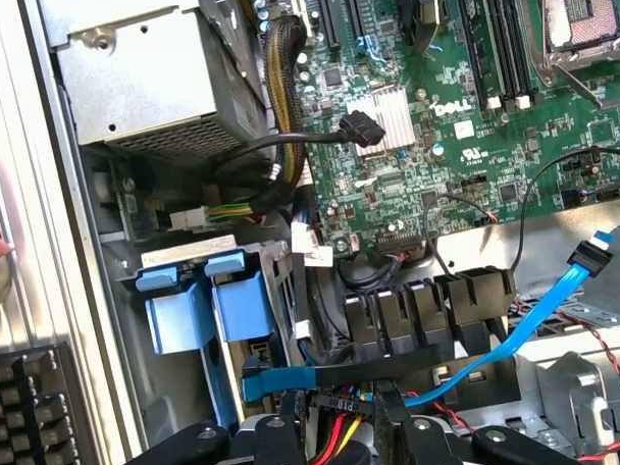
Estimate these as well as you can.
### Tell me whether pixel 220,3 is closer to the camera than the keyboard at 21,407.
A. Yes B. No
A

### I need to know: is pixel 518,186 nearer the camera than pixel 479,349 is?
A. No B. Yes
A

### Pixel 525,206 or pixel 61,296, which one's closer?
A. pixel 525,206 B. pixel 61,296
A

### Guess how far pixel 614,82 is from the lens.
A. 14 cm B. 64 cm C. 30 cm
C

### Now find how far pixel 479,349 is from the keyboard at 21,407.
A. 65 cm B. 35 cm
B

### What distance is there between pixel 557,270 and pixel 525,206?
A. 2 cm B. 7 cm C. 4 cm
B

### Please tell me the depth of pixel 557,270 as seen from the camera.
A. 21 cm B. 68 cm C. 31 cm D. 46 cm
C

